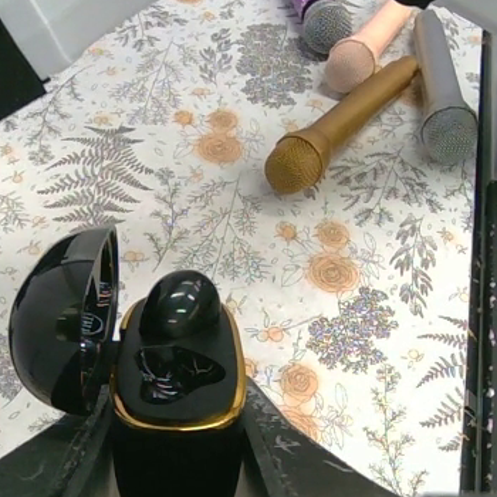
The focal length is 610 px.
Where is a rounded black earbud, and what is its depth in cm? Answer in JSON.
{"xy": [181, 313], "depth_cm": 11.3}
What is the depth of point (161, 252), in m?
0.504
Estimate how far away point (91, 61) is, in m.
0.656
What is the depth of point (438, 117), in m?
0.545
